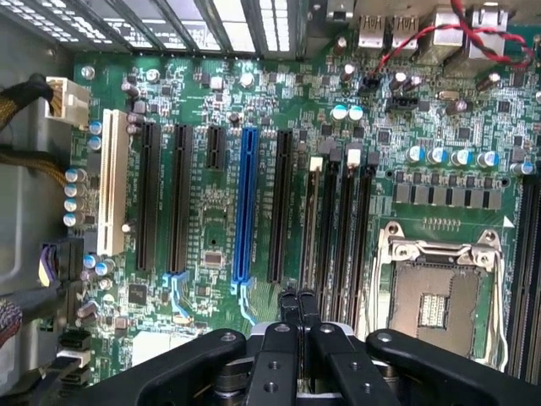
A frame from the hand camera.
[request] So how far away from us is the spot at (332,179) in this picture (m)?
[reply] Approximately 0.194 m.
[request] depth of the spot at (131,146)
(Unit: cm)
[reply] 20.5 cm from the camera.
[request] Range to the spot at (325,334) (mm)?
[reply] Somewhere near 108 mm.
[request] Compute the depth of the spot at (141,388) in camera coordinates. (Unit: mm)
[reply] Approximately 76 mm.
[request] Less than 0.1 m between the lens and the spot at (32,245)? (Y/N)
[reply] N
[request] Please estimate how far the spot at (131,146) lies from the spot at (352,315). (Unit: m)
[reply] It comes to 0.169 m.
